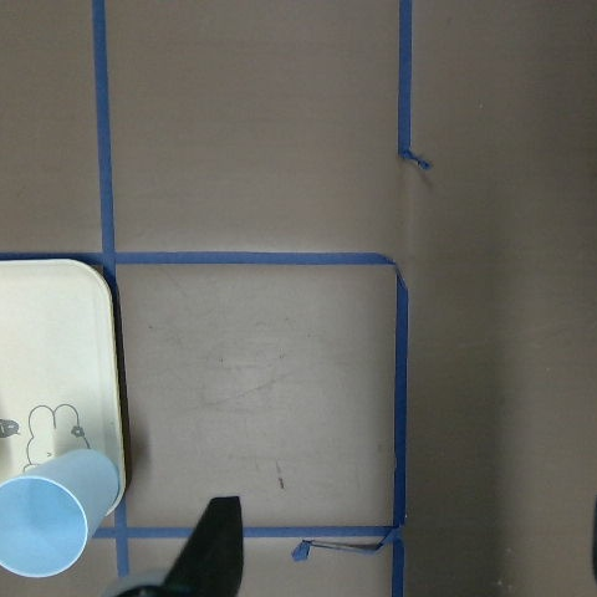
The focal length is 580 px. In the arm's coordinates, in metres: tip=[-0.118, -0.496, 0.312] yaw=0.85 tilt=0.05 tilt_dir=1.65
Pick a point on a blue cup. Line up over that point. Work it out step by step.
Blue cup: pixel (42, 515)
Where the gripper would land: (383, 339)
Error right in the image ≈ -0.276 m
Error up in the image ≈ -0.130 m
Image right, in the arm's axes = (cos(yaw), sin(yaw)) = (cos(0.85), sin(0.85)) = (0.660, 0.751)
Image up, in the arm's axes = (-sin(yaw), cos(yaw)) = (-0.751, 0.660)
Move = error right * image right + error up * image up = -0.276 * (0.660, 0.751) + (-0.130) * (-0.751, 0.660) = (-0.085, -0.293) m
Target = tip + move = (-0.118, -0.496) + (-0.085, -0.293) = (-0.203, -0.789) m
Distance to move = sqrt((-0.085)^2 + (-0.293)^2) = 0.305 m
Lined up before the move (within 0.02 m)? 0.305 >= 0.02, so no
